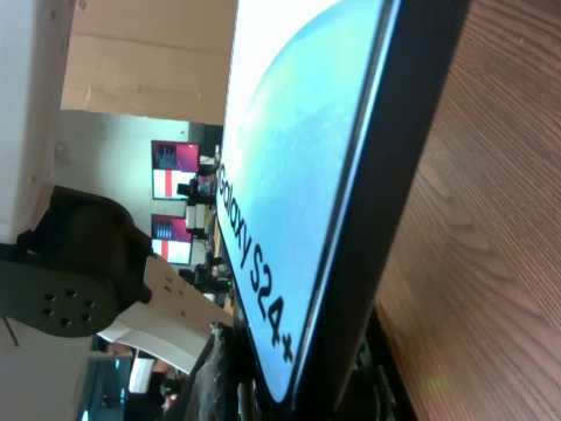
- How much more depth does the spot at x=159, y=154 have than the spot at x=324, y=337? Answer in a sentence.
- In this image, the spot at x=159, y=154 is behind the spot at x=324, y=337 by roughly 205.7 cm.
- How much more depth does the spot at x=503, y=53 have than the spot at x=157, y=305? Answer in a sentence.
- In this image, the spot at x=503, y=53 is behind the spot at x=157, y=305 by roughly 5.1 cm.
- How much more depth does the spot at x=423, y=234 have than the spot at x=503, y=306? Answer in a sentence.
- In this image, the spot at x=423, y=234 is behind the spot at x=503, y=306 by roughly 10.2 cm.
- What's the spatial distance between the spot at x=324, y=337 and the spot at x=187, y=322? Answer in a sentence.
- The direct distance between the spot at x=324, y=337 and the spot at x=187, y=322 works out to 25.4 cm.
- Depth estimate for the spot at x=187, y=322, please. Answer in a sentence.
- In this image, the depth of the spot at x=187, y=322 is roughly 29.2 cm.
- How far does the spot at x=503, y=53 sit from the spot at x=423, y=234? Answer in a sentence.
- A string stretched from the spot at x=423, y=234 to the spot at x=503, y=53 would measure 18.3 cm.
